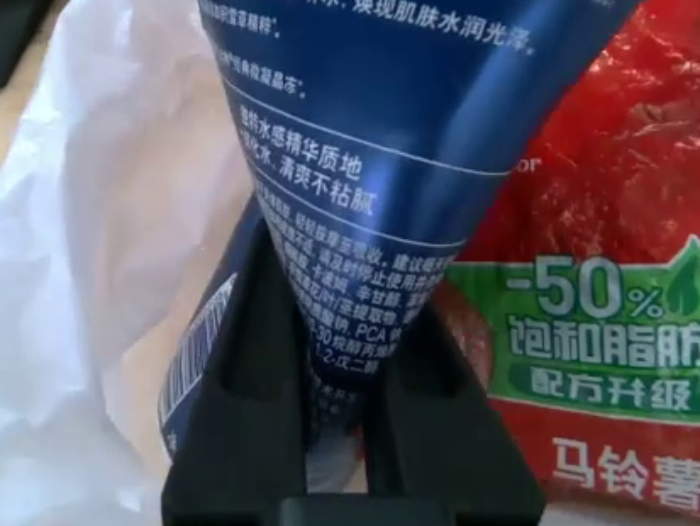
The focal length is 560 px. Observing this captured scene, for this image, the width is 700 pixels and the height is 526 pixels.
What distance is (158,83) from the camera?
0.589 feet

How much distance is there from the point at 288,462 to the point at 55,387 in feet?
0.346

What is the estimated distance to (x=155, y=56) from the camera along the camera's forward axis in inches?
6.98

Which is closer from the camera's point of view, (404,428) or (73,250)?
(404,428)

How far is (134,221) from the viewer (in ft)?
0.577

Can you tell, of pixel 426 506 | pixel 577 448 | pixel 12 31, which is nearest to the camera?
pixel 426 506

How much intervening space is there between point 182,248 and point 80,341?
4.9 cm

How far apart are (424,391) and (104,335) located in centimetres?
11.0

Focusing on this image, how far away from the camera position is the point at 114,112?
6.63 inches

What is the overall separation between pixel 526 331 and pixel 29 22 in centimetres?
53.3

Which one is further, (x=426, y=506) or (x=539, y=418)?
(x=539, y=418)

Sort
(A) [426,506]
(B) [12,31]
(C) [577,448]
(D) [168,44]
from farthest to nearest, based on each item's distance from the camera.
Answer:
(B) [12,31], (D) [168,44], (C) [577,448], (A) [426,506]

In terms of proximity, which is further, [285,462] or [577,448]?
[577,448]

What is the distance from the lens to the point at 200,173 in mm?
189

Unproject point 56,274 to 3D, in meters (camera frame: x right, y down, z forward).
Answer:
(-0.084, 0.003, 0.150)

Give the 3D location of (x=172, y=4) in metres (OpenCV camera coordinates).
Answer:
(-0.060, -0.087, 0.181)

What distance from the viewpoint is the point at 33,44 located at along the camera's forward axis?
0.462 meters

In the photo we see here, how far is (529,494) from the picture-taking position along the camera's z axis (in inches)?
2.79

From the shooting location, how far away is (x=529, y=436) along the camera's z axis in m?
0.135

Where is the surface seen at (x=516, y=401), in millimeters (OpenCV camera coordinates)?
(37, 32, 134)

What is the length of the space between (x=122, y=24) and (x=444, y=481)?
166 mm

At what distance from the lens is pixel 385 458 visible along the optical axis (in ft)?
0.261

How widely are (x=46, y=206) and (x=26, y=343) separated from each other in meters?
0.040
